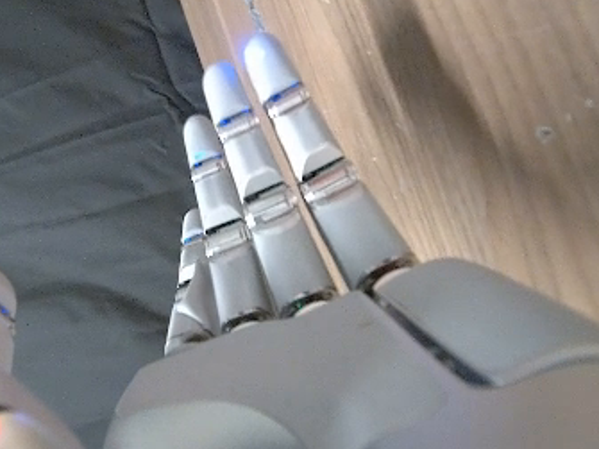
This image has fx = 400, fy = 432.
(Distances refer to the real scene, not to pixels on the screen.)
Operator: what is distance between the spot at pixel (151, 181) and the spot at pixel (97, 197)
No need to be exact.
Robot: 9 centimeters.
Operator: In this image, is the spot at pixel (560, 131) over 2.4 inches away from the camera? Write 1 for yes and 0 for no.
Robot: 1
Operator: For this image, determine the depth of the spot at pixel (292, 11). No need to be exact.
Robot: 26 centimeters.
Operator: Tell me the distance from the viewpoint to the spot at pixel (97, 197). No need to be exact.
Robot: 55 centimeters.
